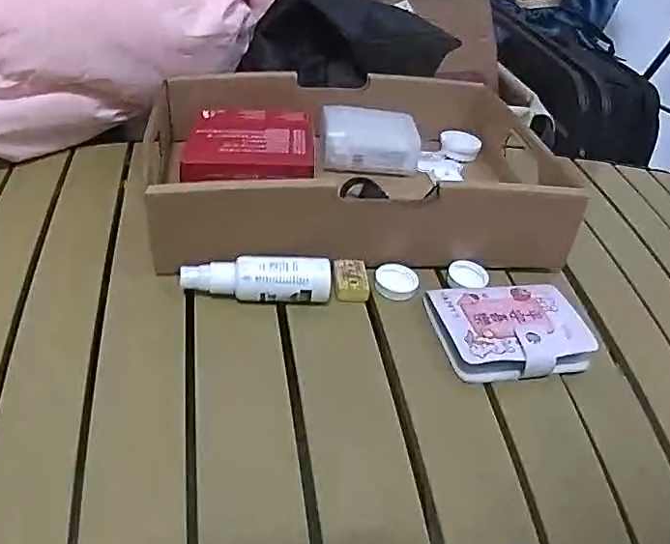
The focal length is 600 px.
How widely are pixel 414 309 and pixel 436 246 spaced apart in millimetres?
50

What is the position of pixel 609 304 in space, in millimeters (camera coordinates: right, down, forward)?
(211, 17, 423)

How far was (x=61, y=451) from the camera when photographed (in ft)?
0.892

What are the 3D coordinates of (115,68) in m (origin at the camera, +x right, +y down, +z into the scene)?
(-0.181, -0.184, 0.475)

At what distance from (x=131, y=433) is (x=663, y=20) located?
4.431 ft

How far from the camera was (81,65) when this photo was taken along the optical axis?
1.504ft

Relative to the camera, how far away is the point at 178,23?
1.579 feet

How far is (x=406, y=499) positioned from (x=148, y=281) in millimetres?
219

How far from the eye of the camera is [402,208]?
38.4 cm

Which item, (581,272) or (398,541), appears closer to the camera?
(398,541)

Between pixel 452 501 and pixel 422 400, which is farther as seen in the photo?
pixel 422 400

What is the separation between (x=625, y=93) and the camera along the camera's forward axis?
0.801 meters

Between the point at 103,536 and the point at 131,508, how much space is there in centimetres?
2.0

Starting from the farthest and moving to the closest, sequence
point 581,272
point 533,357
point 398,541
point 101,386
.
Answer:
point 581,272 → point 533,357 → point 101,386 → point 398,541

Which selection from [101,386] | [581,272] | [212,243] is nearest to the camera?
[101,386]

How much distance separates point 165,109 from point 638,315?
421mm

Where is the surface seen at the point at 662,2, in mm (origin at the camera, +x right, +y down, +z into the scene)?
(740, -620, 1079)

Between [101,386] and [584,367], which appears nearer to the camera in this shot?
[101,386]

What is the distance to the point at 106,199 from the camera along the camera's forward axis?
0.459m

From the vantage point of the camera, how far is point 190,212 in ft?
1.181

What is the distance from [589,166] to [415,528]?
48.9 cm

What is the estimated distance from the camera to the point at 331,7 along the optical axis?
1.793ft

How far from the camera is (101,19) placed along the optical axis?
44.8 centimetres
